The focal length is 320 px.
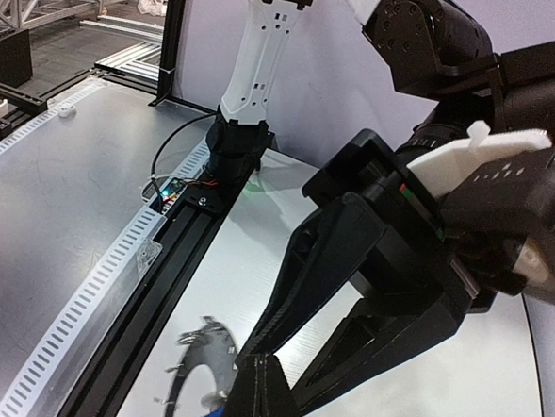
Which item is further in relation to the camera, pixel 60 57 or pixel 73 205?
pixel 60 57

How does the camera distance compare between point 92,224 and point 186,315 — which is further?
point 92,224

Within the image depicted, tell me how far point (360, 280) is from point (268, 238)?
36.8cm

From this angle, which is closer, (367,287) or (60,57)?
(367,287)

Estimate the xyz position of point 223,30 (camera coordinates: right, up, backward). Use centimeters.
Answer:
(-11.1, 37.9, -61.2)

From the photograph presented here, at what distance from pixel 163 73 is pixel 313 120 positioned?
1.224ft

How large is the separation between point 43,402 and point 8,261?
0.683ft

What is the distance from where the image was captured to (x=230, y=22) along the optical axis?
597mm

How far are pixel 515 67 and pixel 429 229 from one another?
101 mm

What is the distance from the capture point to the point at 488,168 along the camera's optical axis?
7.6cm

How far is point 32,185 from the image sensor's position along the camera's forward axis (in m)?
0.442

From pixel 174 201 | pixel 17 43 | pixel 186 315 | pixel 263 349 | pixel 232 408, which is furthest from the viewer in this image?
pixel 17 43

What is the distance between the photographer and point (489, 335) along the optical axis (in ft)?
1.654

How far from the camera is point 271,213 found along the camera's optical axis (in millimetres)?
569

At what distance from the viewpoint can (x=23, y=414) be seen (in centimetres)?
22.6

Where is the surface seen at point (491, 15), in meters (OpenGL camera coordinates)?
(0.413, 0.361, -0.445)

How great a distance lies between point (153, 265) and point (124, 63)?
0.707 metres

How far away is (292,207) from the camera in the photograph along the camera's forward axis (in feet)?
1.960

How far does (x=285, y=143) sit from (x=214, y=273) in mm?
390

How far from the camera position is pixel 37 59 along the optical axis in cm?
221.0

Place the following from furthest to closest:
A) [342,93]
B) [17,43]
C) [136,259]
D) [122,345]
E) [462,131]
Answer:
[17,43] > [342,93] > [136,259] > [122,345] > [462,131]

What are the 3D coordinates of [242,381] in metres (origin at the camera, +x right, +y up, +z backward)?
(-0.009, -0.045, -0.075)

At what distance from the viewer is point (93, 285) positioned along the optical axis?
372 millimetres
